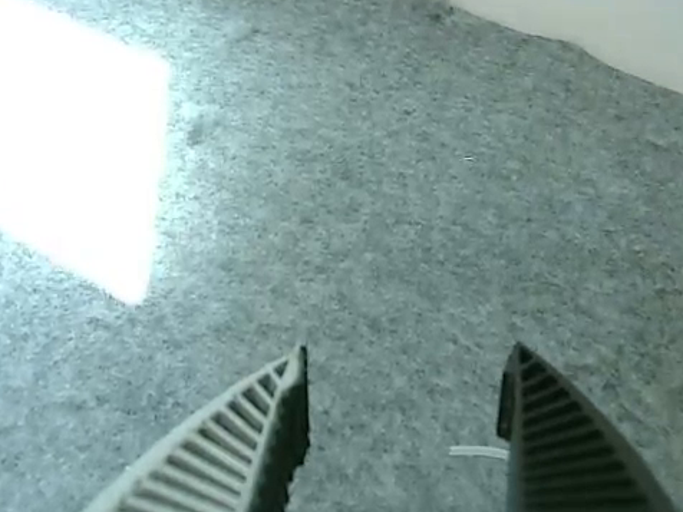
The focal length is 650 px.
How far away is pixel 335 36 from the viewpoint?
464mm

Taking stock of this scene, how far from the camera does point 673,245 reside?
37.1cm

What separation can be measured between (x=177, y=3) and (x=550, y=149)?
280 millimetres

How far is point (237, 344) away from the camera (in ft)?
1.003

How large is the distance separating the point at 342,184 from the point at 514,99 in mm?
150

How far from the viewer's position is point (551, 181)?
1.297 ft

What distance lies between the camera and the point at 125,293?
0.319 meters

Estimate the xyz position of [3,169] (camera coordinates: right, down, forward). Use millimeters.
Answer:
(-181, -46, 361)

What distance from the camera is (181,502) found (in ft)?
0.293

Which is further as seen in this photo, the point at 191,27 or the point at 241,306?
the point at 191,27

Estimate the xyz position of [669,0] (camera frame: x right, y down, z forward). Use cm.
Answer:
(24.5, -19.1, 47.6)

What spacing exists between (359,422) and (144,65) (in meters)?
0.277

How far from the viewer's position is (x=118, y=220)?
0.346 meters

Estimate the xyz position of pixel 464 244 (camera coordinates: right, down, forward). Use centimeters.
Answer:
(6.8, -0.6, 35.6)

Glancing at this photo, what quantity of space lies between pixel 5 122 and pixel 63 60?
0.063 metres

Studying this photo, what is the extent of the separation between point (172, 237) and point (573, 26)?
1.226ft

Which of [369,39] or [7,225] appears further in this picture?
[369,39]

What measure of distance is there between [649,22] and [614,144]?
5.43 inches

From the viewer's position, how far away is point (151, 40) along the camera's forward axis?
0.444 m

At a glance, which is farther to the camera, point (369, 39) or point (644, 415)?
point (369, 39)

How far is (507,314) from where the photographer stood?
13.00 inches
